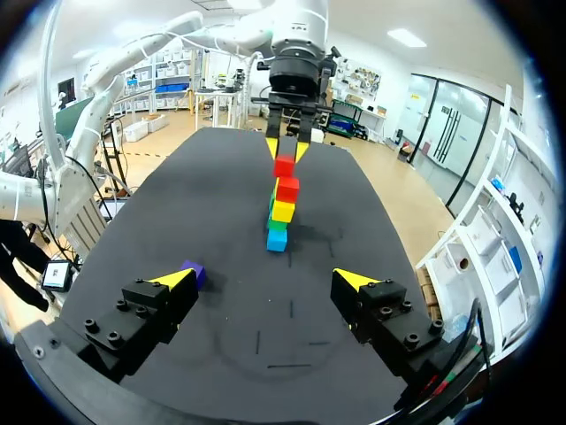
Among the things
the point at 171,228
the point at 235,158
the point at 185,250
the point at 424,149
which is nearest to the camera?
the point at 185,250

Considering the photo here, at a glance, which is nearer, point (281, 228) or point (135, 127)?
point (281, 228)

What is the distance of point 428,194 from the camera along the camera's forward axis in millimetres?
2441

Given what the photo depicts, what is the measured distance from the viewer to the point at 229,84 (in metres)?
1.85

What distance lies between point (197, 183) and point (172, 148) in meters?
2.16

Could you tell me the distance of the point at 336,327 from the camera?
0.23 m

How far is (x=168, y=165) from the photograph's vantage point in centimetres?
48.3

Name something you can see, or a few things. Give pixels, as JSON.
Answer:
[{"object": "purple cube", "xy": [195, 274]}]

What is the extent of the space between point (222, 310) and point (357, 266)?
255 millimetres

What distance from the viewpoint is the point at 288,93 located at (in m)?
0.26

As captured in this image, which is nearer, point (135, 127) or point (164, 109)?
point (135, 127)

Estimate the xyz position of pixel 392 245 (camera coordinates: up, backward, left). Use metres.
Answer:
(-0.095, -0.373, -0.289)

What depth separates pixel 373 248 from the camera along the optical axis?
360 mm

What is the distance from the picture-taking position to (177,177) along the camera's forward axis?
444 mm

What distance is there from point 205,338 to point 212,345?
14mm

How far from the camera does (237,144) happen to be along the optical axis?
64.0 cm

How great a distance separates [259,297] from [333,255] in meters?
0.16

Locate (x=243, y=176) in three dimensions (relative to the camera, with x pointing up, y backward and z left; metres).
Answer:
(0.078, -0.490, 0.073)
